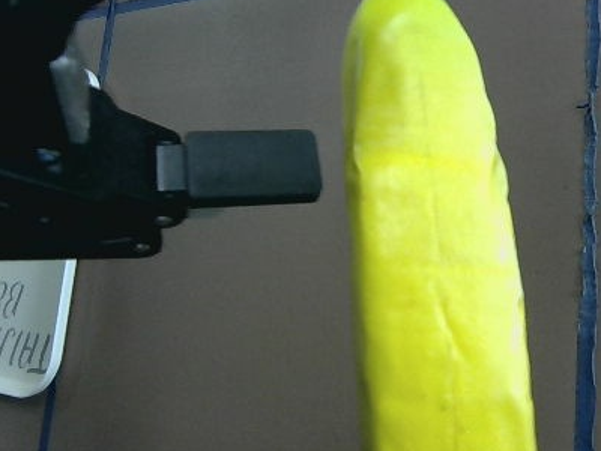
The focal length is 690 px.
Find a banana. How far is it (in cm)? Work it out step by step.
Position in the image: (448, 439)
Opposite edges: (353, 255), (514, 245)
Size in pixels = sqrt((514 - 353)^2 + (255 - 245)^2) = 161 px
True size ≈ 2.9 cm
Distance from the camera = focal length * true size / size in pixels = 690 * 2.9 / 161 = 12.4 cm
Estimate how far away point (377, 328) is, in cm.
12.0
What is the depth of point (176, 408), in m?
0.472
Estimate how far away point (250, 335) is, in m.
0.456
